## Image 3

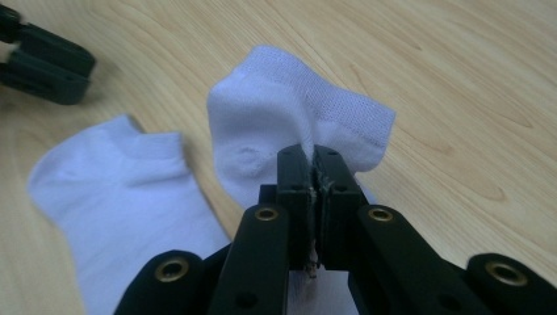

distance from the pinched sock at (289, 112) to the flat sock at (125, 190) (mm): 133
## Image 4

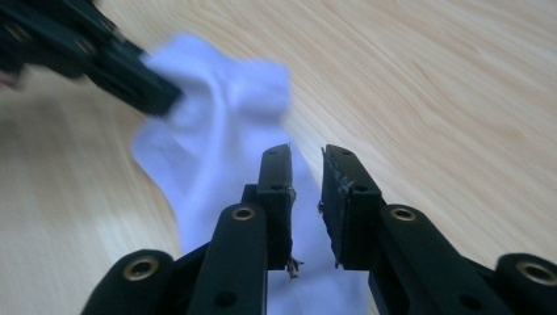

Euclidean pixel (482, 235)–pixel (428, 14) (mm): 226
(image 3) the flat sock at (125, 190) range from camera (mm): 176
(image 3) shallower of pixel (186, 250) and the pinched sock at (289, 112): pinched sock at (289, 112)
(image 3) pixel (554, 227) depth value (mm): 175
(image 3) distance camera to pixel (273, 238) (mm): 61
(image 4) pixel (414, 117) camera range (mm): 215
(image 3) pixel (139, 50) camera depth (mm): 233
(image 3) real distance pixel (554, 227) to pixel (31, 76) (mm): 331
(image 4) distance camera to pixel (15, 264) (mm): 160
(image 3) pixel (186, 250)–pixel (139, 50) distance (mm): 169
